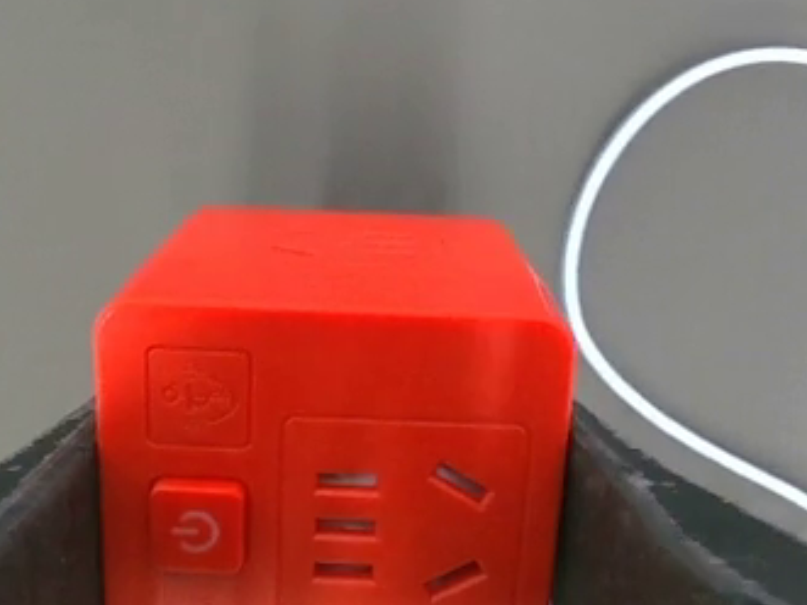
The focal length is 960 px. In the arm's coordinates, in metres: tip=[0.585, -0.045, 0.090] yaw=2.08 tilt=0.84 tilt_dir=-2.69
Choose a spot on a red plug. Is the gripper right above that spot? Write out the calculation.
Red plug: pixel (335, 389)
Spot straight below the gripper: (334, 411)
Error right in the image ≈ -0.002 m
Error up in the image ≈ 0.008 m
Image right, in the arm's axes = (cos(yaw), sin(yaw)) = (cos(2.08), sin(2.08)) = (-0.487, 0.873)
Image up, in the arm's axes = (-sin(yaw), cos(yaw)) = (-0.873, -0.487)
Move = error right × image right + error up × image up = -0.002 × (-0.487, 0.873) + 0.008 × (-0.873, -0.487) = (-0.006, -0.006) m
Goal = tip + move = (0.585, -0.045) + (-0.006, -0.006) = (0.579, -0.051) m
Distance to move = √((-0.006)² + (-0.006)²) = 0.008 m
Lined up (within 0.02 m)? 0.008 < 0.02, so yes
